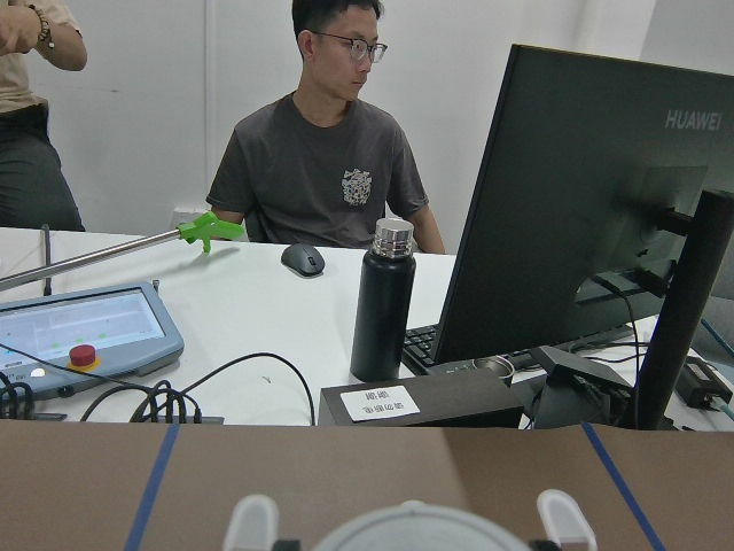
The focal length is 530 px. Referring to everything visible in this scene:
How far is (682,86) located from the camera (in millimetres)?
531

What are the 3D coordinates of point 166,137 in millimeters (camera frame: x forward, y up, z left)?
(2176, 560, 827)

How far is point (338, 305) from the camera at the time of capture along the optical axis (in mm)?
927

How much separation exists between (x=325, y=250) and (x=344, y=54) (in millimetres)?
444

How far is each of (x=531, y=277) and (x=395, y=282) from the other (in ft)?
0.596

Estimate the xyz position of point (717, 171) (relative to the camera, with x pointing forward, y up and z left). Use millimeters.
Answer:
(628, 121, -415)

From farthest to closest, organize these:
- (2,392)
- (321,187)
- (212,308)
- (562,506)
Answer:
(321,187) → (212,308) → (2,392) → (562,506)

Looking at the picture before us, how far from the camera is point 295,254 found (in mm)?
1051

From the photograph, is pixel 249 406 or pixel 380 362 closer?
pixel 249 406

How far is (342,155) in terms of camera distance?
1354mm

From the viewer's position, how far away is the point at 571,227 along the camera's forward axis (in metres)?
0.544

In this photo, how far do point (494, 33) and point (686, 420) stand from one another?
187.9 centimetres

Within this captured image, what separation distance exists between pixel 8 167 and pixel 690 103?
1.406 metres

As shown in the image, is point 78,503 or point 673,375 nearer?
point 78,503

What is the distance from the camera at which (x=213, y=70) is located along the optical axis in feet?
6.876

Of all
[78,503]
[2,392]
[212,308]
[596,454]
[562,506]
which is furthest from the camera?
[212,308]

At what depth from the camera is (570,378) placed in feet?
2.329

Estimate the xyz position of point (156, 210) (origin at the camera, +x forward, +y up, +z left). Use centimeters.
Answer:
(230.0, 27.4, 91.9)

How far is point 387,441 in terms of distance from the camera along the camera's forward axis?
489 mm

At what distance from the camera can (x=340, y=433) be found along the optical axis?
1.617 feet

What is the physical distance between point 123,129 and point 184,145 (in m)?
0.239

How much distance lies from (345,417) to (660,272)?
440 mm

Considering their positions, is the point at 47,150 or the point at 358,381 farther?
the point at 47,150
